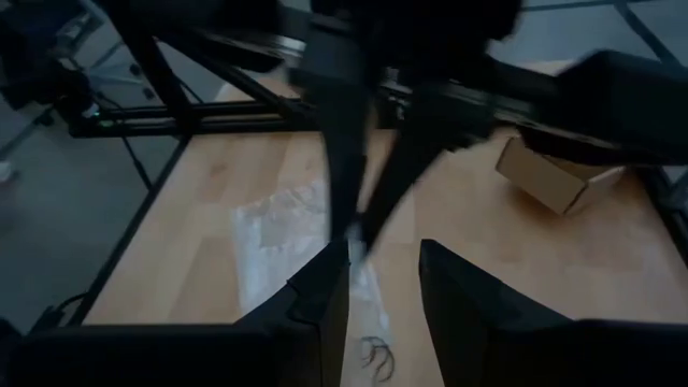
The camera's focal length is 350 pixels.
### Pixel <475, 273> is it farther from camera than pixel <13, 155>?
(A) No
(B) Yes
A

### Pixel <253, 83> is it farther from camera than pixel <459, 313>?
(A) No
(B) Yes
B

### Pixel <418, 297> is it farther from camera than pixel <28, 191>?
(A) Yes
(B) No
B

